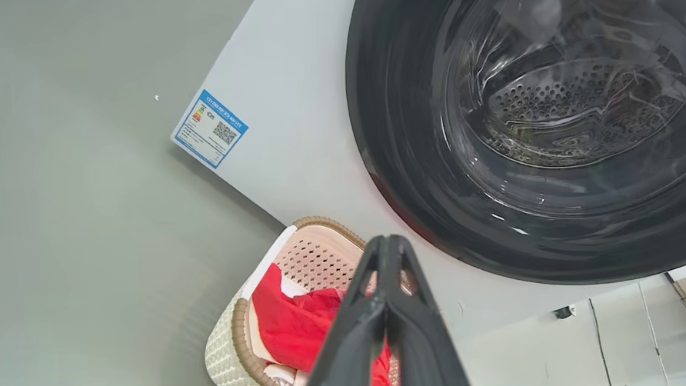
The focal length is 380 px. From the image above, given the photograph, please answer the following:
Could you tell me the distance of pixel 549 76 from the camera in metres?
0.416

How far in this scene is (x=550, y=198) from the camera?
468 mm

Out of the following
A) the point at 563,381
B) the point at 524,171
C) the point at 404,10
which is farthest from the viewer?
the point at 563,381

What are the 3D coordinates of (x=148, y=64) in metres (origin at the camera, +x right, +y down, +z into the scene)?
(-0.313, -0.206, 0.663)

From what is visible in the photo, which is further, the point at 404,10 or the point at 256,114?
the point at 256,114

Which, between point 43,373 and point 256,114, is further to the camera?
point 256,114

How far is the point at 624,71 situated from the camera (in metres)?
0.383

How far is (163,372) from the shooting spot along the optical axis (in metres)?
0.436

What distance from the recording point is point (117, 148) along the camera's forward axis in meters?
0.554

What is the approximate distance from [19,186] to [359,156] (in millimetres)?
391

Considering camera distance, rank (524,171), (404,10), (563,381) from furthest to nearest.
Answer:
(563,381)
(524,171)
(404,10)

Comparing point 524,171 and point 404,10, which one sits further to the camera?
point 524,171

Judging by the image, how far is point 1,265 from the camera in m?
0.403

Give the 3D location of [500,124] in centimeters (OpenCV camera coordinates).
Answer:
(19.5, -8.5, 45.6)

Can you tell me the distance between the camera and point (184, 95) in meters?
0.673

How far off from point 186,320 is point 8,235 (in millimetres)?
206

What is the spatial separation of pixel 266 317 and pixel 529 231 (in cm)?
36.5

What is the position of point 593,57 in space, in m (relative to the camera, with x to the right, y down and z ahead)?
(0.269, -0.147, 0.388)

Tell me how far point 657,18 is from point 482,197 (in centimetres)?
25.1

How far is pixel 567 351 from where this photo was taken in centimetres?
111.7

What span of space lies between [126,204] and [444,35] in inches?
17.39

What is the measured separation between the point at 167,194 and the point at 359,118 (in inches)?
12.22

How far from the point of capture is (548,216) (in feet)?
1.526
